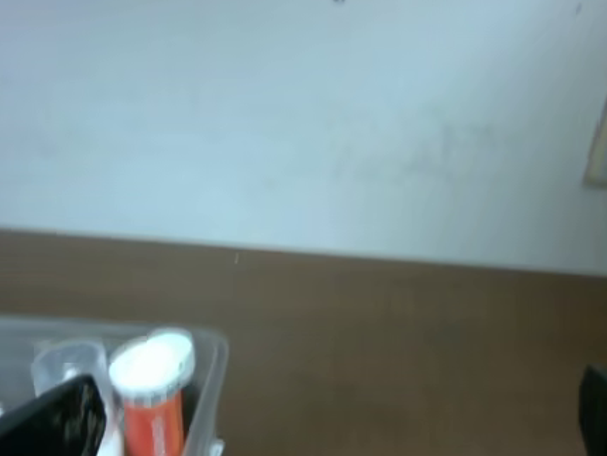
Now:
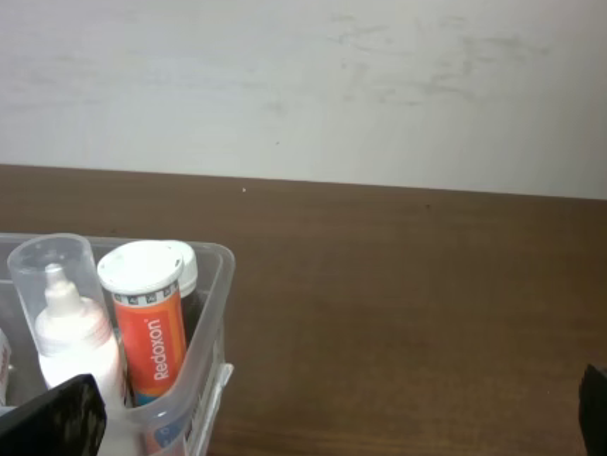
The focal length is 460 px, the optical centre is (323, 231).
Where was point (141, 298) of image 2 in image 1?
[147, 400]
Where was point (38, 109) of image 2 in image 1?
[41, 177]
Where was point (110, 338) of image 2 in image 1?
[115, 433]
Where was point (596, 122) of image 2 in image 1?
[565, 202]
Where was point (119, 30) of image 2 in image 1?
[124, 109]
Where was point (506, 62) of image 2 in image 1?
[481, 148]
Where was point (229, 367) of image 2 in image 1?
[218, 448]
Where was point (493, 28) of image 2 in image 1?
[469, 118]
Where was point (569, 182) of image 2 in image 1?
[543, 256]
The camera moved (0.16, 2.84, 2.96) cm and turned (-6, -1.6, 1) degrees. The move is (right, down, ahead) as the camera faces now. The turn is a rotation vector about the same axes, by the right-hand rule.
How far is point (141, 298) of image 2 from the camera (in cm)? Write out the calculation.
Match in image 1: (147, 400)
Lens distortion: small
With the camera's turn undone = (147, 400) rotated by (6, 1.6, -1) degrees = (169, 349)
Disparity in y = 349 - 298 = 51 px
Pixels from centre = 349 - 231 = 118 px
Depth = (focal length * move down - pixels from centre * move ahead) / disparity = (460 * 2.84 - 118 * 2.96) / 51 = (1306.4 - 349.28) / 51 = 957.12 / 51 = 18.8 cm
